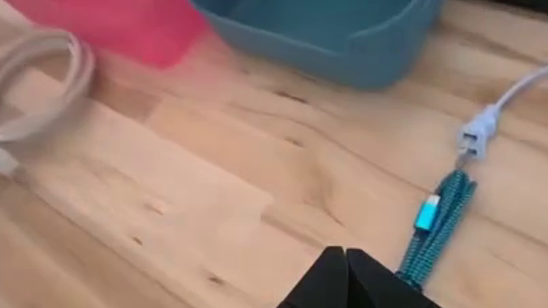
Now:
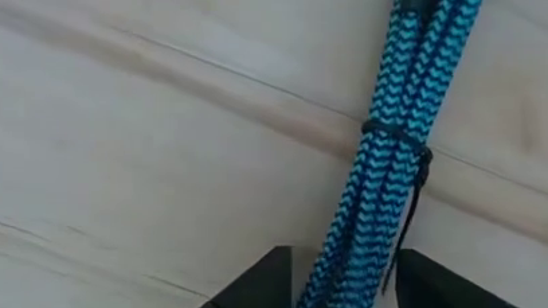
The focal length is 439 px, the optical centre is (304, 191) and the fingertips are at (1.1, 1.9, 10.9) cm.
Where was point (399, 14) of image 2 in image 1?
[413, 235]
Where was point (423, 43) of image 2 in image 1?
[421, 246]
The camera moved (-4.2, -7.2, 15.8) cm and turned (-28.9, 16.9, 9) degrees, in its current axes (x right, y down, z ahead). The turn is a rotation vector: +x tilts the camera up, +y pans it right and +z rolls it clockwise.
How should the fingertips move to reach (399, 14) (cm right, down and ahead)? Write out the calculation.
Match in image 1: (413, 235)
Lens distortion: small
With the camera's turn undone = (413, 235) rotated by (28.9, -16.9, -9) degrees = (270, -4)
Disparity in x = 270 − 399 = -129 px
Pixels from centre = 270 − 304 = -34 px
Depth = (focal length × move right − pixels from centre × move ahead) ÷ disparity = (439 × (-4.2) − (-34) × 15.8) ÷ (-129) = (-1843.8 − (-537.2)) ÷ (-129) = -1306.6 ÷ (-129) = 10.1 cm
Right of the camera = (x − centre x) × depth ÷ focal length = (399 − 304) × 10.1 ÷ 439 = 2.2 cm
Down from the camera = (y − centre y) × depth ÷ focal length = (14 − 191) × 10.1 ÷ 439 = -4.1 cm
From the fingertips = (right, down, depth) − fingertips = (2.2, -4.1, 10.1) − (1.1, 1.9, 10.9) = (1.1, -6.0, -0.8) cm
Would closing now pinch that exact spot? no
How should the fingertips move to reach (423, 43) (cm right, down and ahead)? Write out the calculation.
Match in image 1: (421, 246)
Lens distortion: small
With the camera's turn undone = (421, 246) rotated by (28.9, -16.9, -9) degrees = (279, 7)
Disparity in x = 279 − 423 = -144 px
Pixels from centre = 279 − 304 = -25 px
Depth = (focal length × move right − pixels from centre × move ahead) ÷ disparity = (439 × (-4.2) − (-25) × 15.8) ÷ (-144) = (-1843.8 − (-395)) ÷ (-144) = -1448.8 ÷ (-144) = 10.1 cm
Right of the camera = (x − centre x) × depth ÷ focal length = (423 − 304) × 10.1 ÷ 439 = 2.7 cm
Down from the camera = (y − centre y) × depth ÷ focal length = (43 − 191) × 10.1 ÷ 439 = -3.4 cm
From the fingertips = (right, down, depth) − fingertips = (2.7, -3.4, 10.1) − (1.1, 1.9, 10.9) = (1.6, -5.3, -0.8) cm
Would closing now pinch that exact spot? no
